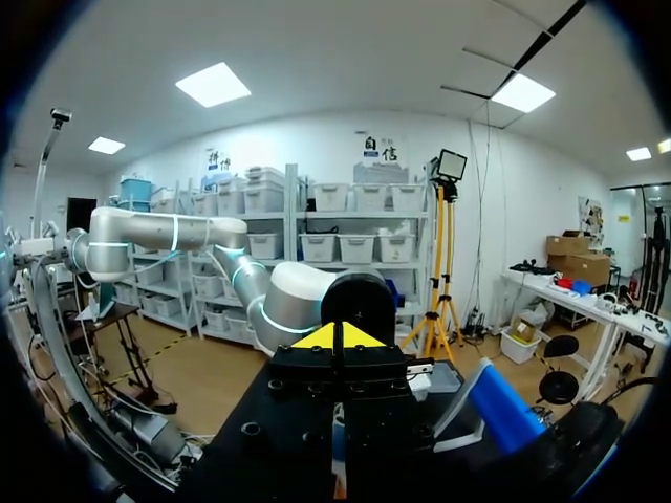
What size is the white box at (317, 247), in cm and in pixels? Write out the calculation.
Actual size ≈ 25.6 cm
Opposite edges: (302, 247), (333, 247)
Size in the image = 333 − 302 = 31 px
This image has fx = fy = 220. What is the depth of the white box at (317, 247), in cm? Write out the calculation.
Distance from the camera = focal length × actual size ÷ size in the image = 220 × 25.6 ÷ 31 = 181.7 cm
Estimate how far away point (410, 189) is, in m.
1.718
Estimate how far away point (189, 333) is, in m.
2.004
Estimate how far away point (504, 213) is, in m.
2.179
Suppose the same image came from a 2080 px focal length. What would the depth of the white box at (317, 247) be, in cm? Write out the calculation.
Distance from the camera = focal length × actual size ÷ size in the image = 2080 × 25.6 ÷ 31 = 1717.7 cm
